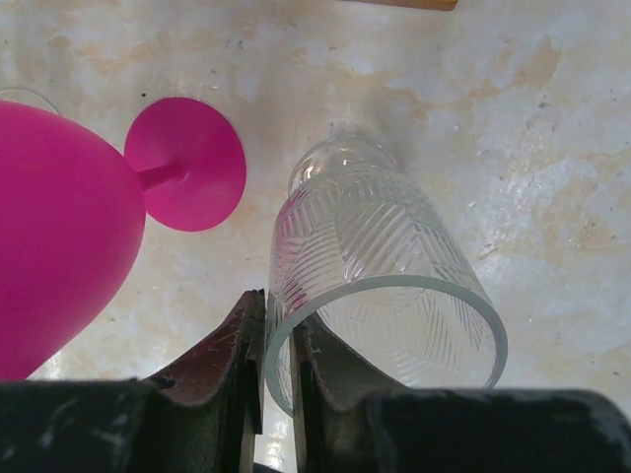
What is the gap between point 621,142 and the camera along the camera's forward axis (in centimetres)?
19.6

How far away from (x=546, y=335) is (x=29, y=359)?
0.760 ft

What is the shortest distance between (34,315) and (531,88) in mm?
208

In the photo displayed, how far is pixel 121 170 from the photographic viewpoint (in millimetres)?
139

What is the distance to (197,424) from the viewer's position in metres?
0.044

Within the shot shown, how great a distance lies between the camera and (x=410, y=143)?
21.2 centimetres

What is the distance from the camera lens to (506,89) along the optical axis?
198 mm

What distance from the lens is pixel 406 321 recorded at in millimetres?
153

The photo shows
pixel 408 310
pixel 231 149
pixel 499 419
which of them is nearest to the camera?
pixel 499 419

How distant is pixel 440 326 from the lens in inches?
5.64

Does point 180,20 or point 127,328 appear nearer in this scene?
point 180,20

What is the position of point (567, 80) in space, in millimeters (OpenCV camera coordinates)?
(110, -68, 193)

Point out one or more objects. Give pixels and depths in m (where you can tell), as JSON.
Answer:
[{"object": "table", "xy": [579, 197], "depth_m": 0.206}, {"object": "ribbed glass", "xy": [372, 257]}]

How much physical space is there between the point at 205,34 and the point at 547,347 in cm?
24.0

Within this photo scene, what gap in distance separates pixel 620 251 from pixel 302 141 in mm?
162

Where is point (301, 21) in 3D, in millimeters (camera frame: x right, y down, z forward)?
(-7, -103, 203)

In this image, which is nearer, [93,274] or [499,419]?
[499,419]

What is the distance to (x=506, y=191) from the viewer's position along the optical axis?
0.692 ft
